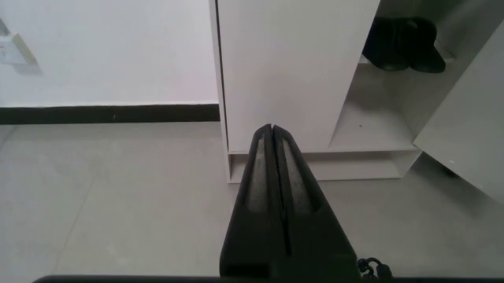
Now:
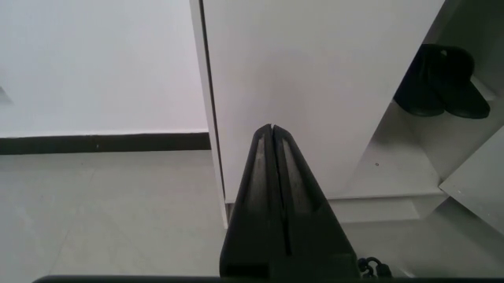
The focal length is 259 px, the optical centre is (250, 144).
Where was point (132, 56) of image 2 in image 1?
[150, 30]
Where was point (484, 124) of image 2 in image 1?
[445, 82]
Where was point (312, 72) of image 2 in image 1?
[299, 25]
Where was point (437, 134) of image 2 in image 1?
[411, 98]
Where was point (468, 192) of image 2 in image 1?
[434, 142]
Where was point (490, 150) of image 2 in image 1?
[448, 102]
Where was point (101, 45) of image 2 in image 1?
[124, 20]
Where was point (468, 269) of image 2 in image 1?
[438, 215]
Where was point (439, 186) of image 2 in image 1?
[413, 142]
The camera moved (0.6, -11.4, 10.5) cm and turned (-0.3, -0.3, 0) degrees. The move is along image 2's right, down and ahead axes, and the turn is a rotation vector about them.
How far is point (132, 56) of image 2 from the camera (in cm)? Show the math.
In image 1: (150, 30)
Lens distortion: small
Corrected for the turn = (150, 30) rotated by (0.3, 0.3, 0) degrees = (151, 29)
Disparity in y = 29 - 56 = -27 px
Pixels from centre = 29 - 144 = -115 px
Depth = (focal length * move down - pixels from centre * move ahead) / disparity = (259 * (-11.4) - (-115) * 10.5) / (-27) = (-2952.6 - (-1207.5)) / (-27) = -1745.1 / (-27) = 64.6 cm
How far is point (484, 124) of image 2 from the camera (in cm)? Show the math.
In image 1: (445, 82)
Lens distortion: small
Corrected for the turn = (445, 82) rotated by (0.3, 0.3, 0) degrees = (447, 80)
Disparity in y = 80 - 124 = -44 px
Pixels from centre = 80 - 144 = -64 px
Depth = (focal length * move down - pixels from centre * move ahead) / disparity = (259 * (-11.4) - (-64) * 10.5) / (-44) = (-2952.6 - (-672)) / (-44) = -2280.6 / (-44) = 51.8 cm
